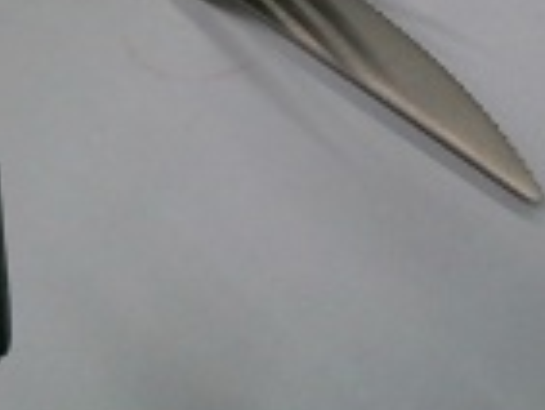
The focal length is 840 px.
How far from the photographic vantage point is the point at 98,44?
0.195 meters

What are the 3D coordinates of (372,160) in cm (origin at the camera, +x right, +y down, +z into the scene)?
(2.0, -0.9, 16.6)

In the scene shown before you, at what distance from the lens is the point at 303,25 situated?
0.185 m

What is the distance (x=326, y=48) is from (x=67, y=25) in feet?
0.210

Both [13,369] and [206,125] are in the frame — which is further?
[206,125]

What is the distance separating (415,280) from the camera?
0.494ft

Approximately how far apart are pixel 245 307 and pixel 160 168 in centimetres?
3.7

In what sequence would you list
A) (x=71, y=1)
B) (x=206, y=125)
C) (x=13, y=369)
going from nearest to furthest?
(x=13, y=369) < (x=206, y=125) < (x=71, y=1)

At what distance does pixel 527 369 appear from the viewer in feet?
0.454

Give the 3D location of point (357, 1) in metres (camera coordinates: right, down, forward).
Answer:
(0.019, -0.046, 0.187)

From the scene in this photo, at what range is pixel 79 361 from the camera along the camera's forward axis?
0.496 ft

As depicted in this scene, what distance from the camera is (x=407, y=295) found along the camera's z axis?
149 mm

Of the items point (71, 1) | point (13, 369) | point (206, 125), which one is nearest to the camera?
point (13, 369)

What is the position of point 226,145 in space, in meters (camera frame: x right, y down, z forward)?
(-0.009, -0.013, 0.173)

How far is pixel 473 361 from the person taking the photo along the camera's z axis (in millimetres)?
141

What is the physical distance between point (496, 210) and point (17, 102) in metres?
0.106

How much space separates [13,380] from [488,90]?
0.107 metres

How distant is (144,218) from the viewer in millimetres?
166

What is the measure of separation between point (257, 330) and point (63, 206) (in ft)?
0.160

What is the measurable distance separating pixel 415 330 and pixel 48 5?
0.121 meters

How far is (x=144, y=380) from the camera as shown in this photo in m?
0.147

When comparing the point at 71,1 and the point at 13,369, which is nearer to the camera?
the point at 13,369
